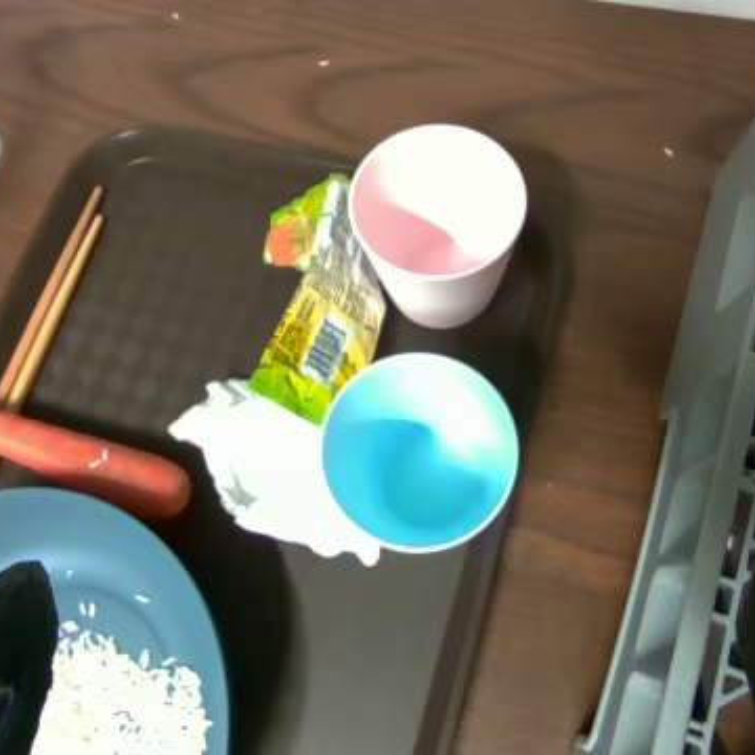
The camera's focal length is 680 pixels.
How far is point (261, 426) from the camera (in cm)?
33.1
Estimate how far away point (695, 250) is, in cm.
36.6
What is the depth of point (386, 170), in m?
0.309
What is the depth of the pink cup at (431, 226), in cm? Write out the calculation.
Real size ≈ 7.7 cm
Edges: (372, 260), (520, 177)
Size in the image = √((520 − 372)² + (260 − 177)²) = 170 px
Distance = focal length × real size / size in the image = 680 × 7.7 / 170 = 30.8 cm
